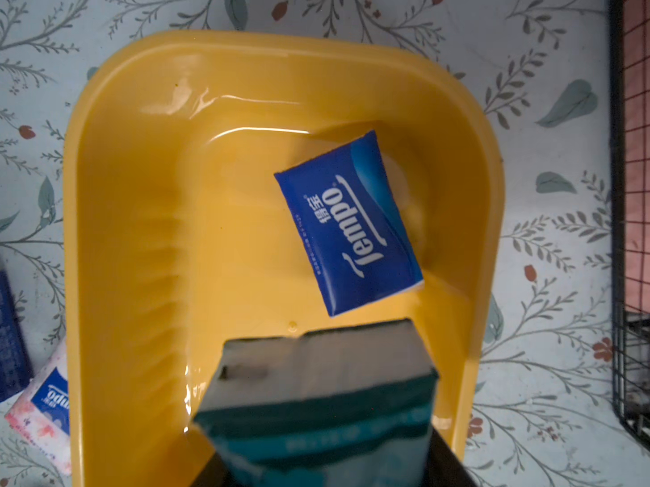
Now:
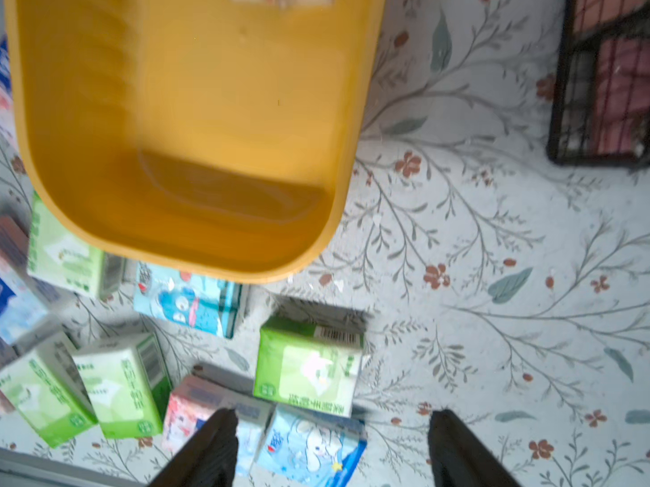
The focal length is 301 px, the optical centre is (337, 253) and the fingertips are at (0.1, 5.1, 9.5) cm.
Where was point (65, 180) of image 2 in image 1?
out of view
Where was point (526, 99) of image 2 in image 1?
[584, 360]
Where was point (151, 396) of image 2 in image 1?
out of view
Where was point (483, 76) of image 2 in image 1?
[537, 343]
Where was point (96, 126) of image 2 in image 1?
[149, 449]
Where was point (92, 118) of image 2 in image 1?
[146, 444]
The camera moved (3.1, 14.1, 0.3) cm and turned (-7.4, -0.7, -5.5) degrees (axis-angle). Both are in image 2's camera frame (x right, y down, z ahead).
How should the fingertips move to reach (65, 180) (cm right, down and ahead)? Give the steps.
Match in image 1: out of view, so can't triangulate
Depth by eye ≈ 16.3 cm
Right of the camera ≈ -14.7 cm
Down from the camera ≈ -3.7 cm
From the fingertips = (right, down, depth) - fingertips = (-14.7, -3.7, 16.3) - (0.1, 5.1, 9.5) = (-14.8, -8.8, 6.8) cm
If I closed now, would that point be between the fingertips? no
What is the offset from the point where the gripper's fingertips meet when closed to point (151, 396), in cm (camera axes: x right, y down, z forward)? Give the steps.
Match in image 1: out of view, so can't triangulate
Depth by eye ≈ 23.5 cm
Right of the camera ≈ -14.5 cm
Down from the camera ≈ 10.4 cm
From the fingertips = (right, down, depth) - fingertips = (-14.5, 10.4, 23.5) - (0.1, 5.1, 9.5) = (-14.6, 5.3, 14.0) cm
If I closed now, would that point be between the fingertips? no
